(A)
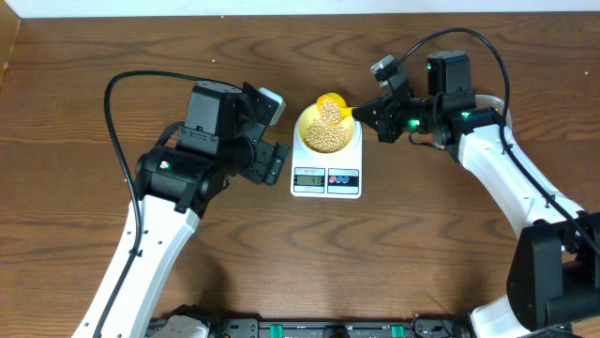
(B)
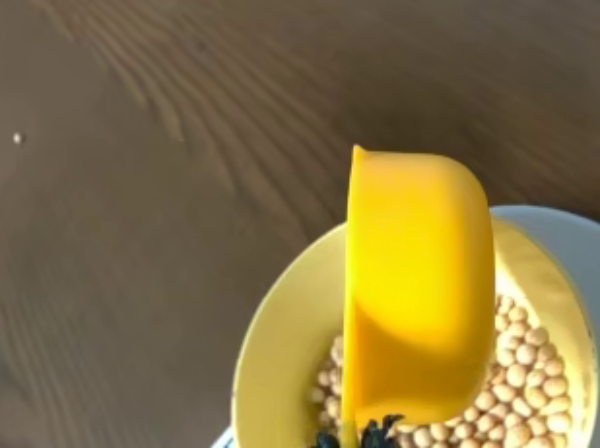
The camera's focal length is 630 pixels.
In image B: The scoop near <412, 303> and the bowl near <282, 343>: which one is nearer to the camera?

scoop

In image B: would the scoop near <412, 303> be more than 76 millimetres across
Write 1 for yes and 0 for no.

0

